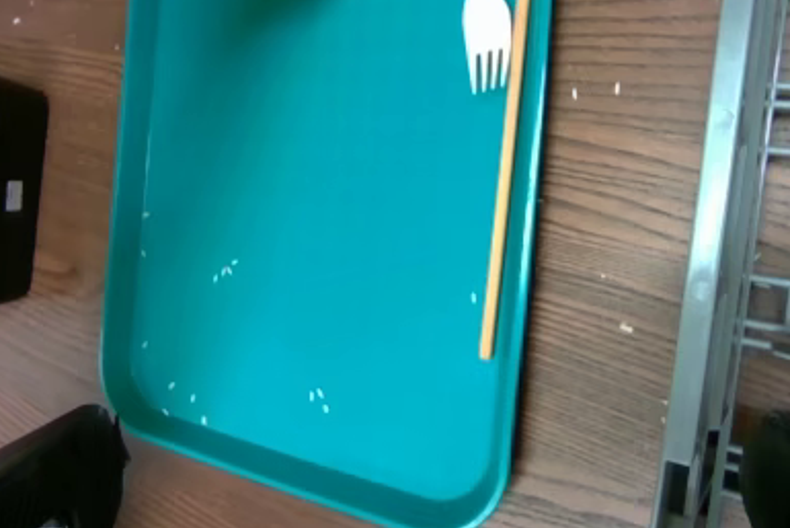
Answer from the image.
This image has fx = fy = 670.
Does the robot need to move its hand up or down, as its camera sees things, to point at the fork seen at (493, 29)? Format: JSON
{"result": "up"}
How far past the fingertips, in the pointing direction, is the teal tray seen at (310, 138)? Measure in cm. Format: JSON
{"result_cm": 30.3}
Should you shift left or right to be lined up with the fork seen at (493, 29)? Format: JSON
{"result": "right"}
